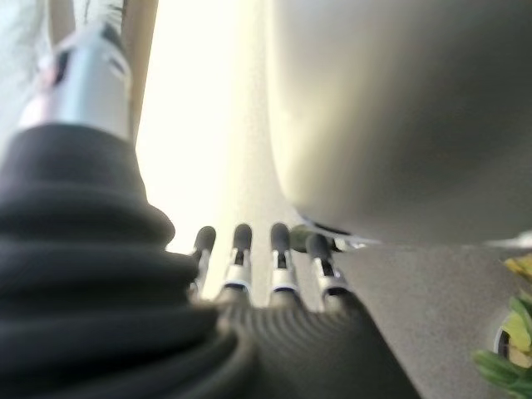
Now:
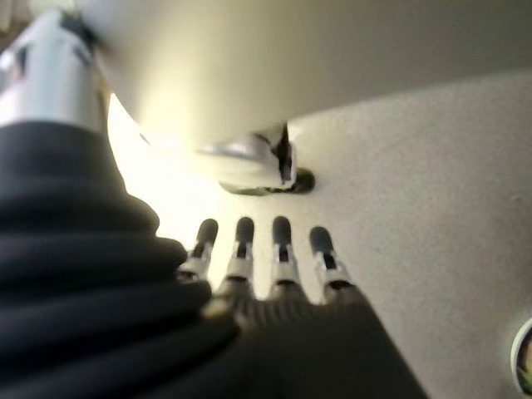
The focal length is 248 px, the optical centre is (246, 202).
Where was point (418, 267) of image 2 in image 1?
[386, 264]
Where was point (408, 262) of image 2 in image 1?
[376, 260]
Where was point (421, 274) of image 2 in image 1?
[389, 271]
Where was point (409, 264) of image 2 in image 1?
[377, 262]
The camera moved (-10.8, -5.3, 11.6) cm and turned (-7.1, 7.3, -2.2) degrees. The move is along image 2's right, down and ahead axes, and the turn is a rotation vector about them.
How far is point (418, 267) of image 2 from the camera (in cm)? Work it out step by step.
In image 1: (386, 264)
Lens distortion: small
With the camera's turn undone = (386, 264) rotated by (7.1, -7.3, 2.2) degrees = (343, 234)
Parallax in x = 343 − 418 = -75 px
Pixels from centre = 343 − 246 = 97 px
Depth = (focal length × move right − pixels from centre × move ahead) ÷ parallax = (248 × (-10.8) − 97 × 11.6) ÷ (-75) = (-2678.4 − 1125.2) ÷ (-75) = -3803.6 ÷ (-75) = 50.7 cm
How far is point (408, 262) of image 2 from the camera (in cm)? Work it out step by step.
In image 1: (376, 260)
Lens distortion: small
With the camera's turn undone = (376, 260) rotated by (7.1, -7.3, 2.2) degrees = (334, 230)
Parallax in x = 334 − 408 = -74 px
Pixels from centre = 334 − 246 = 88 px
Depth = (focal length × move right − pixels from centre × move ahead) ÷ parallax = (248 × (-10.8) − 88 × 11.6) ÷ (-74) = (-2678.4 − 1020.8) ÷ (-74) = -3699.2 ÷ (-74) = 50.0 cm
